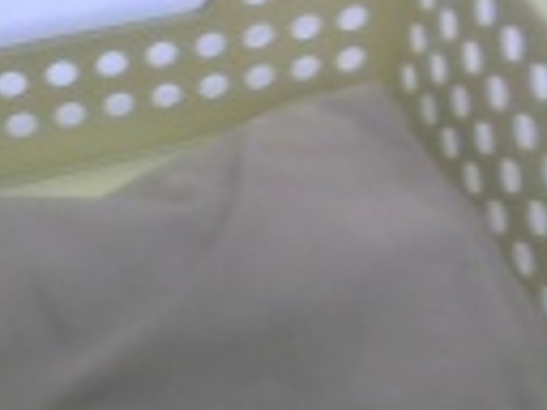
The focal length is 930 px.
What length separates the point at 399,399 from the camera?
0.699 ft

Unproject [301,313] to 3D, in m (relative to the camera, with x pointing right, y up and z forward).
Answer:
(0.006, -0.026, 0.221)

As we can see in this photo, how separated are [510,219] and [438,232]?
0.023 metres

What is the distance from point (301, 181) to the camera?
9.66 inches

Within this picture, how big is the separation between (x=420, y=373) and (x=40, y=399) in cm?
8.8

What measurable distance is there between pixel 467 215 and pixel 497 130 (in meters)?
0.023

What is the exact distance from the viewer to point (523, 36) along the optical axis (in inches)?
8.76

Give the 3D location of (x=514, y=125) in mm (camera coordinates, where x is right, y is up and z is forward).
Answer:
(59, 20, 233)

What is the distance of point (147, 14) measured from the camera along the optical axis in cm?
26.9

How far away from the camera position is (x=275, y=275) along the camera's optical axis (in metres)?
0.224

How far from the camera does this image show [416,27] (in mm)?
277

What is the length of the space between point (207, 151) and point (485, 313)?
0.309ft

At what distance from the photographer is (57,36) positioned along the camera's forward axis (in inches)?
10.22

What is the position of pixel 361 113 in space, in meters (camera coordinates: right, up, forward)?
(0.025, 0.027, 0.274)

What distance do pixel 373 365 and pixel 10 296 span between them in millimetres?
89

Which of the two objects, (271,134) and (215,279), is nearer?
(215,279)

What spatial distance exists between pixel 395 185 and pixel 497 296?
39 millimetres

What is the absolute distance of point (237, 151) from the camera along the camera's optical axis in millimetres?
262

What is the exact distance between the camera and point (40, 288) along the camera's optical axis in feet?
0.744
